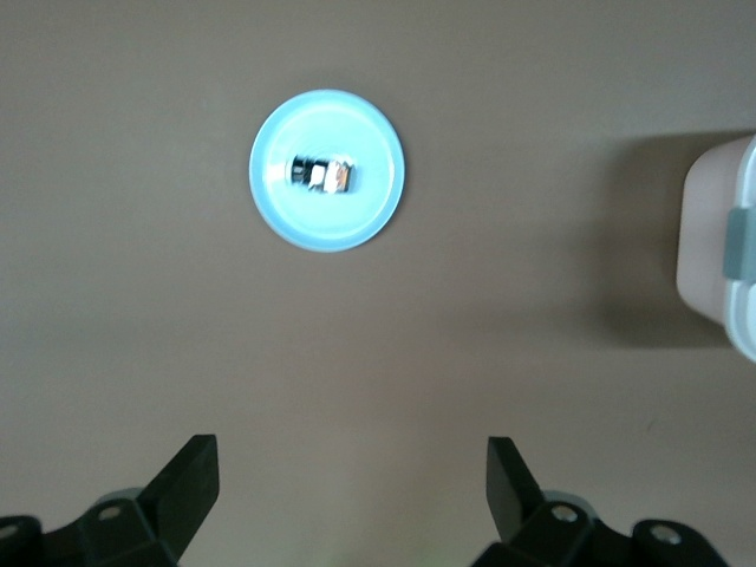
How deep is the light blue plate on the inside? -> 1.1cm.
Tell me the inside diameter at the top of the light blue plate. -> 17.2cm.
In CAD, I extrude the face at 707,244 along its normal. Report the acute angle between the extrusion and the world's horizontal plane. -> 10°.
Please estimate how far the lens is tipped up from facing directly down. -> 11°.
